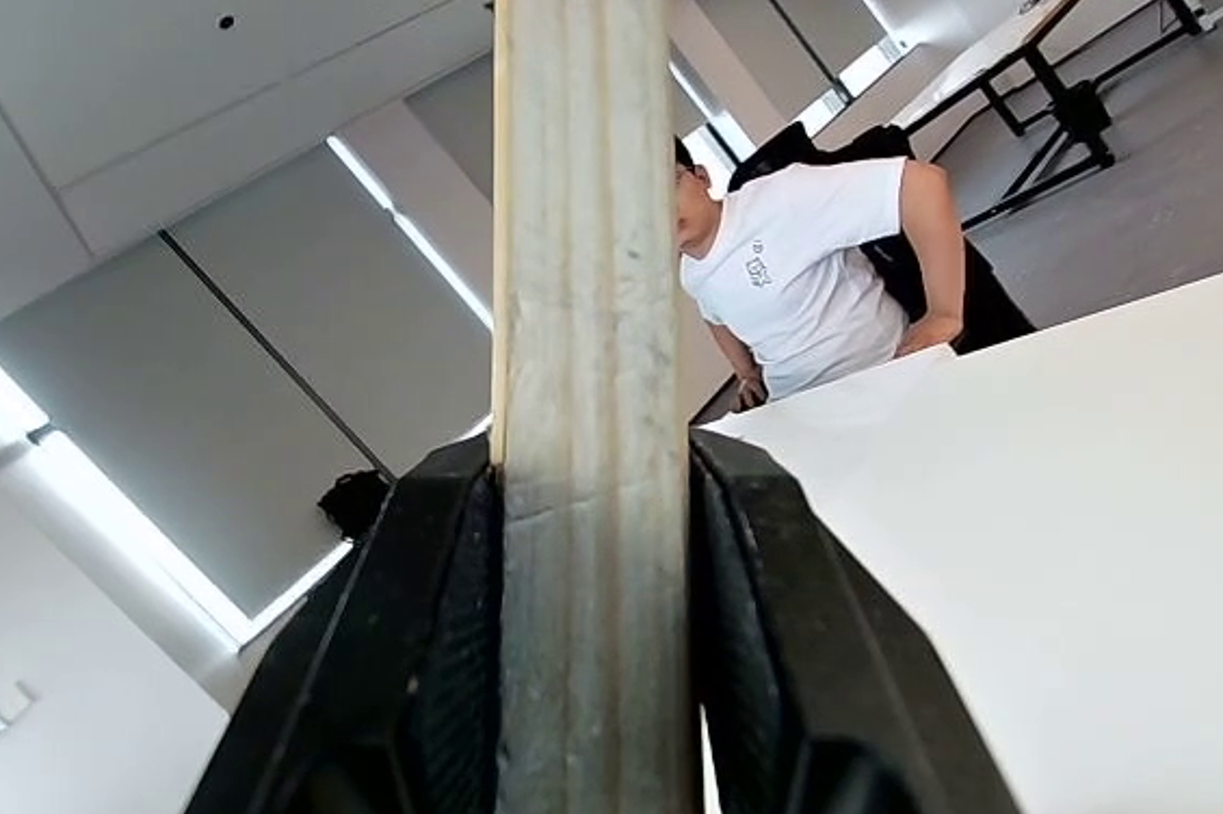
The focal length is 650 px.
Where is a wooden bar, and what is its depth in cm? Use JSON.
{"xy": [589, 440], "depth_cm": 7.9}
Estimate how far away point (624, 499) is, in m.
0.077
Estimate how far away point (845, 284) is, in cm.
128.5
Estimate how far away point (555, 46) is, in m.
0.092
